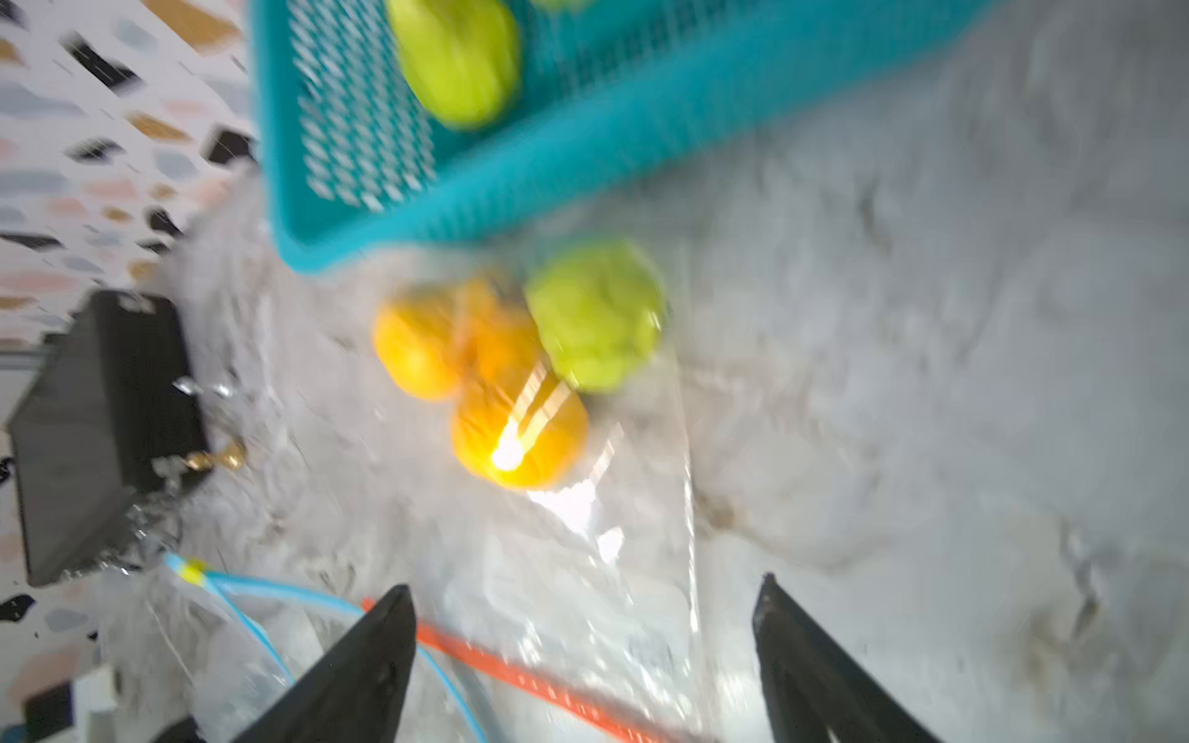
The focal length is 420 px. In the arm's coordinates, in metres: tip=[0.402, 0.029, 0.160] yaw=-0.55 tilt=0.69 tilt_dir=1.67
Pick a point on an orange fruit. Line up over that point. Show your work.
Orange fruit: at (522, 421)
Going straight down, the gripper lands at: (705, 492)
Gap right in the picture: about -0.078 m
Gap up in the picture: about 0.033 m
Picture right, in the arm's axes = (cos(yaw), sin(yaw)) = (cos(-0.55), sin(-0.55)) = (0.853, -0.523)
Picture up, in the arm's axes = (-sin(yaw), cos(yaw)) = (0.523, 0.853)
Move = gap right * picture right + gap up * picture up = -0.078 * (0.853, -0.523) + 0.033 * (0.523, 0.853) = (-0.049, 0.069) m
Goal = tip + move = (0.402, 0.029) + (-0.049, 0.069) = (0.353, 0.098) m
Length of the move = sqrt((-0.049)^2 + 0.069^2) = 0.085 m
Lined up before the move (within 0.02 m)? 0.085 >= 0.02, so no
